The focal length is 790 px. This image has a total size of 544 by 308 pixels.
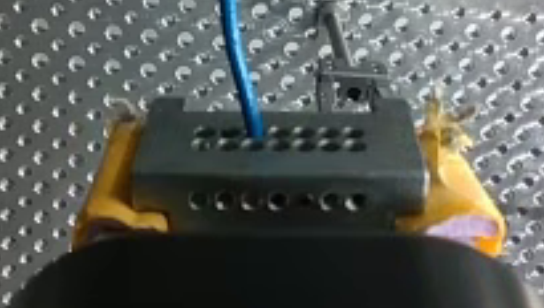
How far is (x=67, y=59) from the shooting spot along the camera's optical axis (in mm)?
446

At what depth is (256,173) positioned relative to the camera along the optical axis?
0.117 m

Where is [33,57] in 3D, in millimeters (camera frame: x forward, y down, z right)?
(445, -55, -134)

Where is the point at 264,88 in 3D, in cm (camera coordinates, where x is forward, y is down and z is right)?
(45.6, -3.7, -0.5)

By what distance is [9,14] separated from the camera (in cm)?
43.4

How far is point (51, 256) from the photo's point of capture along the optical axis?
0.502 m

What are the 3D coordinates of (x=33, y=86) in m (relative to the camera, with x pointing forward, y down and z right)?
(0.452, -0.039, -0.136)

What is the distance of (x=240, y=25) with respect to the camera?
439 millimetres

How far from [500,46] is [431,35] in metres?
0.040

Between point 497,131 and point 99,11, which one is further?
point 497,131

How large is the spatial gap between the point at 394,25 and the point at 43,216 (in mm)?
241

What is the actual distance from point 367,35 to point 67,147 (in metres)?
0.187

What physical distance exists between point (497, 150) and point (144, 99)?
0.691ft

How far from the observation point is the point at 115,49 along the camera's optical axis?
0.444 meters

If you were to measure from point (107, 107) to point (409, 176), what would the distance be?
36.1cm

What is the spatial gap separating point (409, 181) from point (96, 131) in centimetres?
36.8

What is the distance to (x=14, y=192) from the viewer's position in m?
0.481

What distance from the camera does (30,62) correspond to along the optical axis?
0.446m

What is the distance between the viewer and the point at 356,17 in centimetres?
43.7
